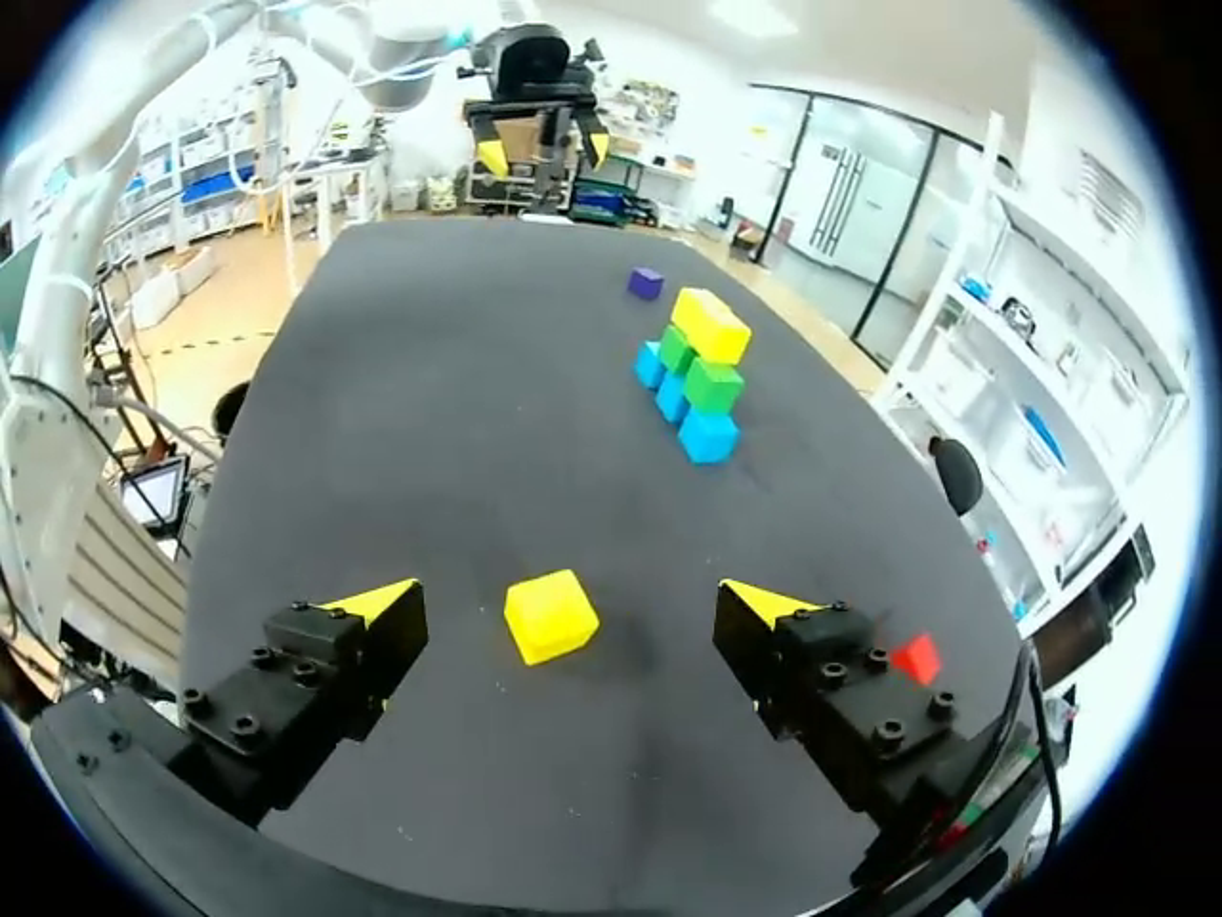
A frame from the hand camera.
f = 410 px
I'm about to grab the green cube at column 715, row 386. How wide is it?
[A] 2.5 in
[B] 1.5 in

[B] 1.5 in

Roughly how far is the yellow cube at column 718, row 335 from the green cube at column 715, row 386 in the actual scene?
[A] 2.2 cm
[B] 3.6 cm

[B] 3.6 cm

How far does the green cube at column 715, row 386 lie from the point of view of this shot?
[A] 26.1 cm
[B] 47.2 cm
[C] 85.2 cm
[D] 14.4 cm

[A] 26.1 cm

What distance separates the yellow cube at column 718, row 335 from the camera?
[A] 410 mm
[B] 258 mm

[B] 258 mm

